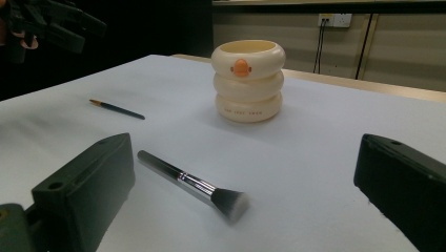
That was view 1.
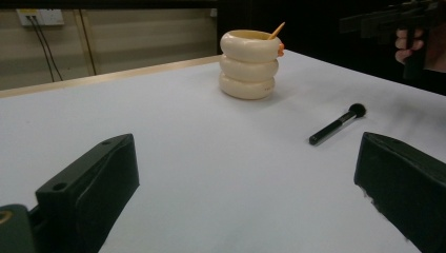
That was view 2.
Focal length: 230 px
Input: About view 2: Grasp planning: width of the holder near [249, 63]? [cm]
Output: Around 9.4 centimeters across.
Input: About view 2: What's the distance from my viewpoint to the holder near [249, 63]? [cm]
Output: About 36.1 centimeters from the camera.
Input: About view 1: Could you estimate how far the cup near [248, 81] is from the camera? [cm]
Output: Looks like 29.2 centimeters.
